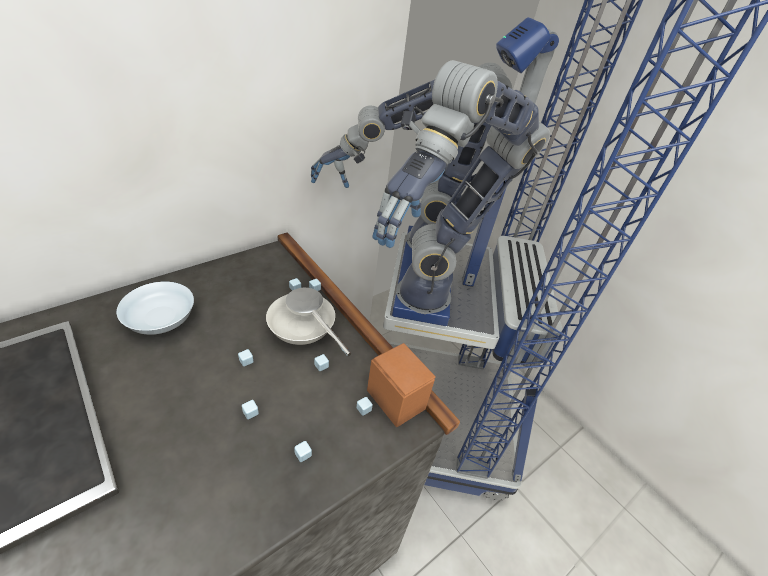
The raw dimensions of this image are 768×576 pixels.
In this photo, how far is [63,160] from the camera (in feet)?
3.102

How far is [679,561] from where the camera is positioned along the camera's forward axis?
161.4 centimetres

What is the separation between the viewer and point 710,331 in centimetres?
143.0

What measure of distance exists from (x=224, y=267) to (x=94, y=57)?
608mm

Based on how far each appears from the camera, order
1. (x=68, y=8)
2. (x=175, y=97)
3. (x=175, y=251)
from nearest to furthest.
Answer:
1. (x=68, y=8)
2. (x=175, y=97)
3. (x=175, y=251)

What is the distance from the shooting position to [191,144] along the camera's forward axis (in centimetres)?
109.1

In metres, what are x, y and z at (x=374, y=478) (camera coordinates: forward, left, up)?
(0.877, 0.020, -0.394)

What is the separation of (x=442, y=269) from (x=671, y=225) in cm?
88.3

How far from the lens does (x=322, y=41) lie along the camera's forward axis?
3.729ft

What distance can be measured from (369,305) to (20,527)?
1.445 meters

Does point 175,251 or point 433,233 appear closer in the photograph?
point 433,233

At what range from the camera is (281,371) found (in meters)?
1.047

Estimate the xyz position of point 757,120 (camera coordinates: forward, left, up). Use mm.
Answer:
(1160, -1020, 458)

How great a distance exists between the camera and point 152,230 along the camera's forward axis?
1.163 m

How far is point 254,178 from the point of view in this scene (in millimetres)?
1256

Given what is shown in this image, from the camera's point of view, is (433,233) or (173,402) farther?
(433,233)

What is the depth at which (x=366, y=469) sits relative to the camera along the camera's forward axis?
888mm

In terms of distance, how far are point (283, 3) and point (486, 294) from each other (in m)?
0.954

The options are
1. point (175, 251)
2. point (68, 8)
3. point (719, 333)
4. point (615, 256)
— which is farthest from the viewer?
point (615, 256)

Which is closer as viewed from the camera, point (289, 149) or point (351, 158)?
point (289, 149)

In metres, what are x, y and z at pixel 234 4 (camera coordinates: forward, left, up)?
(0.966, 0.340, 0.645)

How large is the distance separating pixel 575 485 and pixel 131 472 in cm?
168.6

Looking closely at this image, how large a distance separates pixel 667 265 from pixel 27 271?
1.901m
